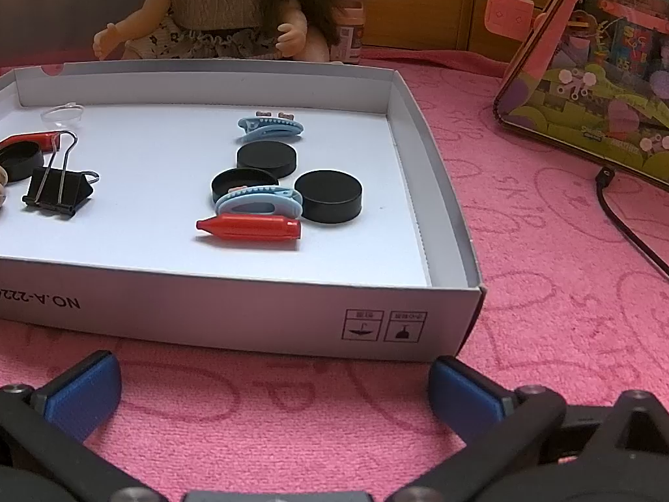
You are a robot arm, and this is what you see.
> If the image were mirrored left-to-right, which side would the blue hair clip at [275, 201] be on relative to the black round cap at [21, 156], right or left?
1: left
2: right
1
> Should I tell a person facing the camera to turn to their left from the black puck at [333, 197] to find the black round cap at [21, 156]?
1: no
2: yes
1
